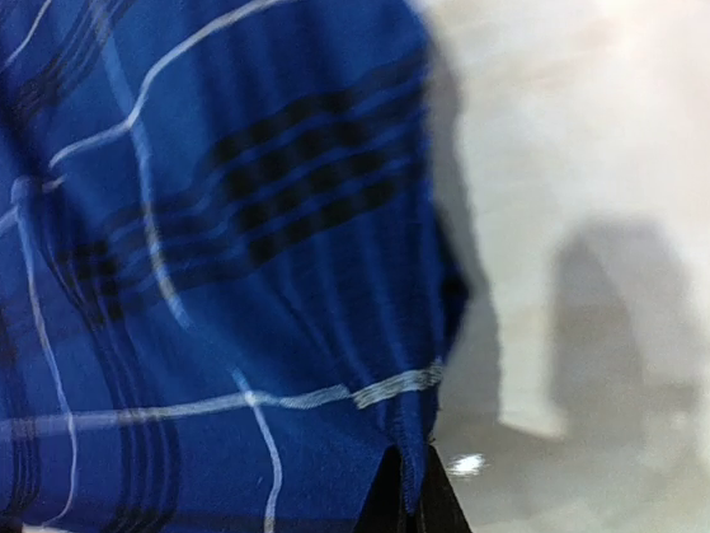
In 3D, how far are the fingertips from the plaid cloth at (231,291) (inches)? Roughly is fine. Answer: 3
